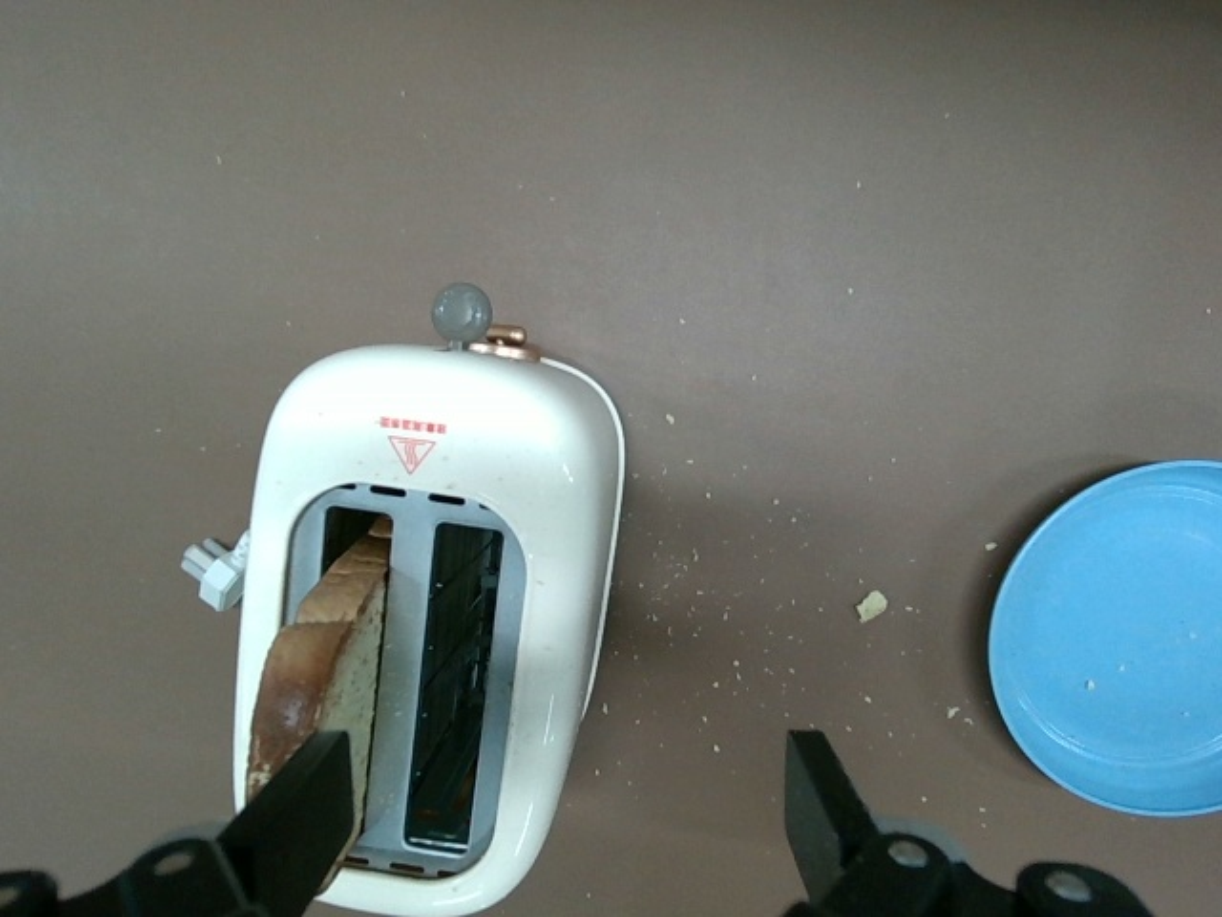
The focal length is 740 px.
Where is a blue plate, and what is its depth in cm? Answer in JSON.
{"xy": [1116, 640], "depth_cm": 41.6}
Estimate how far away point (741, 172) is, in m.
0.41
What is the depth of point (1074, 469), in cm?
41.3
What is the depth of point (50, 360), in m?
0.43
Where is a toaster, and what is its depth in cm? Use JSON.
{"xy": [543, 499], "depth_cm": 26.4}
